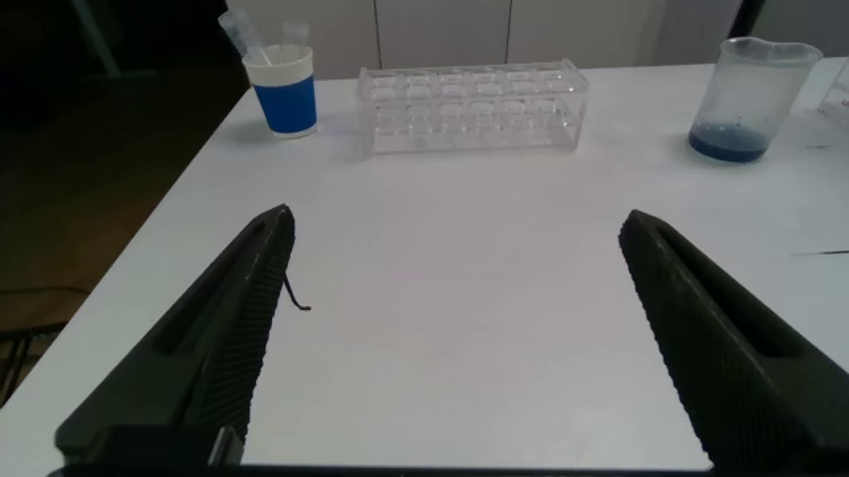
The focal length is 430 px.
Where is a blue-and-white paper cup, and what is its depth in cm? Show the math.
Position in the image: (281, 80)
Opposite edges: (277, 45), (283, 136)
Size in pixels = sqrt((283 - 277)^2 + (136 - 45)^2) = 91 px
Actual size: about 10.6 cm
Distance = focal length * actual size / size in pixels = 430 * 10.6 / 91 = 50.1 cm
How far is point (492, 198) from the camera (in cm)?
41.0
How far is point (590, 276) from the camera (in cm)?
33.0
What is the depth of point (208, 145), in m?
0.518
